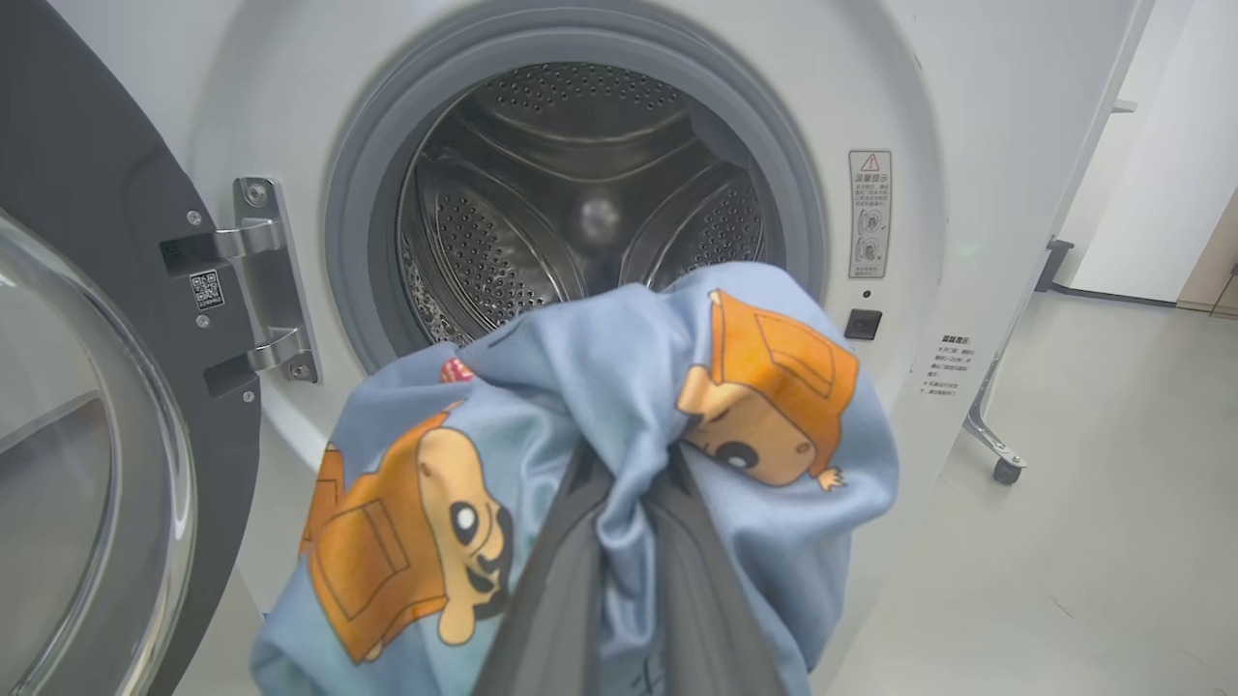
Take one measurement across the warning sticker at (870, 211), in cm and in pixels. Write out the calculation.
Real span ≈ 7.4 cm
Edges: (870, 151), (870, 276)
Apparent span = 276 - 151 = 125 px
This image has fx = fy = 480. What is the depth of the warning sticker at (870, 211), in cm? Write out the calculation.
Distance = focal length × real span / apparent span = 480 × 7.4 / 125 = 28.4 cm
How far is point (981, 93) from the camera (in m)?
0.240
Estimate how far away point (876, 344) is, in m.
0.313
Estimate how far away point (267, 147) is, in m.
0.266
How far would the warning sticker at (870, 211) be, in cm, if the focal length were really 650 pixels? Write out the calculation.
Distance = focal length × real span / apparent span = 650 × 7.4 / 125 = 38.5 cm
